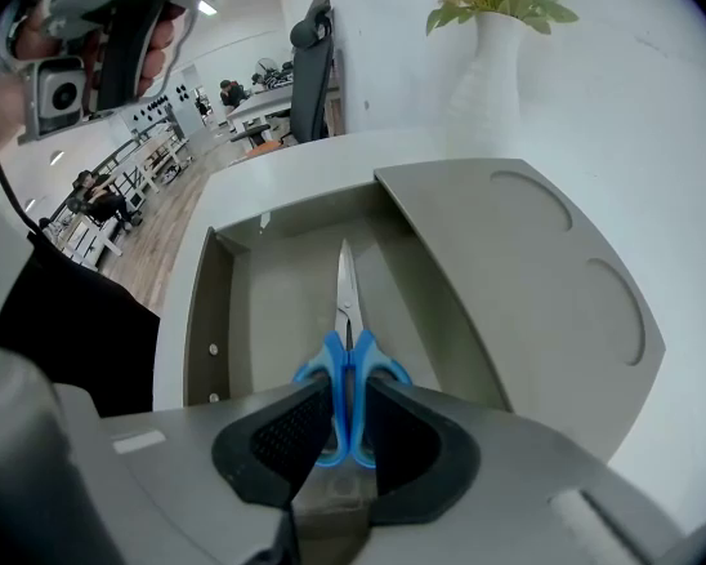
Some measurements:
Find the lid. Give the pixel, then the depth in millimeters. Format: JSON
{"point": [523, 293], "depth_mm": 84}
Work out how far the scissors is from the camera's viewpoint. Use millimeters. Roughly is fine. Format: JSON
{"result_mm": 130}
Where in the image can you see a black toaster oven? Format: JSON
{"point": null}
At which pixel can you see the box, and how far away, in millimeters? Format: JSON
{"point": [264, 293], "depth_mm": 153}
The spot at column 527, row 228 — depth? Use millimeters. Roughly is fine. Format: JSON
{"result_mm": 107}
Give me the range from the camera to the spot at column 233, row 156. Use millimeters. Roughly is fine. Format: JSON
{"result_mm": 2313}
